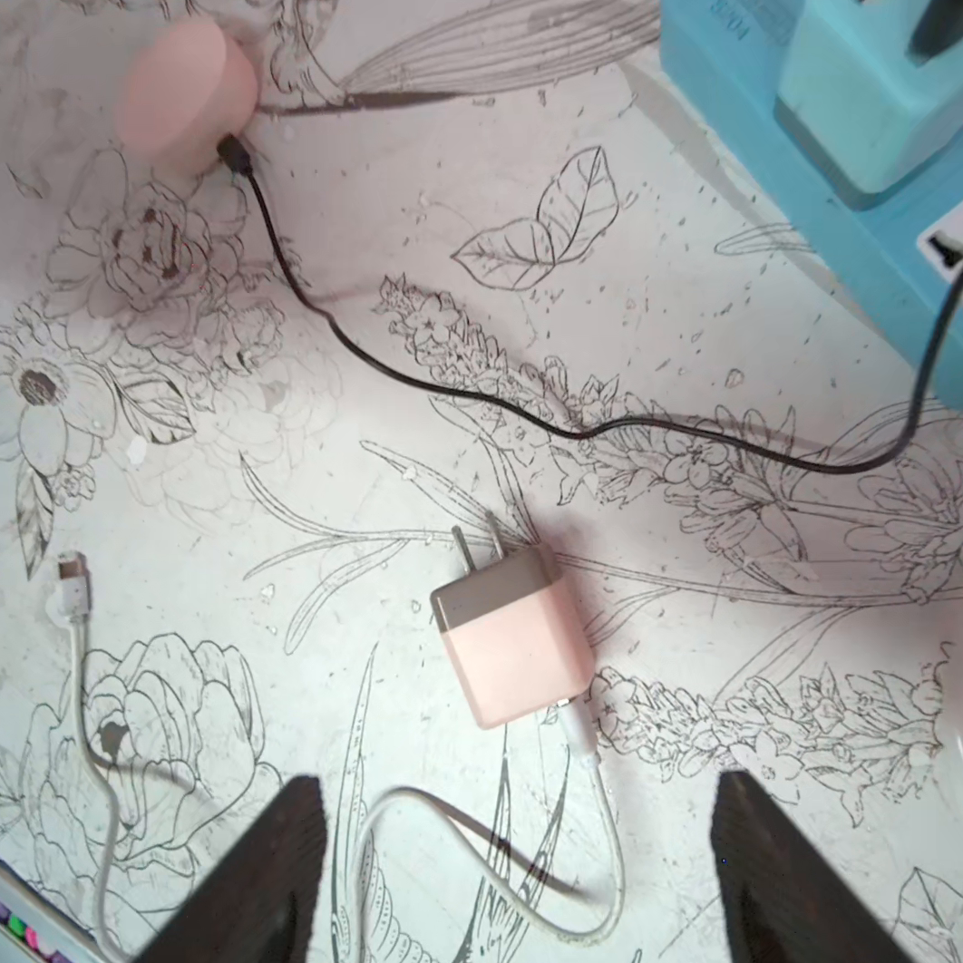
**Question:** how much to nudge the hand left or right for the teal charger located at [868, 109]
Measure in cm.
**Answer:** Right by 8 cm

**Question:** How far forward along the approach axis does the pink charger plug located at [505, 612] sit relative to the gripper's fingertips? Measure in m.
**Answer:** 0.09 m

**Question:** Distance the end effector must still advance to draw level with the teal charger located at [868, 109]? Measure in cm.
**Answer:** 10 cm

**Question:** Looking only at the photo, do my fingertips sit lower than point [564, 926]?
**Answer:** No

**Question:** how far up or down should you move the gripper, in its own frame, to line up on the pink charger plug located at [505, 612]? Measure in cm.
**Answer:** Down by 4 cm

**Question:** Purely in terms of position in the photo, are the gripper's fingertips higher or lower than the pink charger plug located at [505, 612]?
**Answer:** Lower

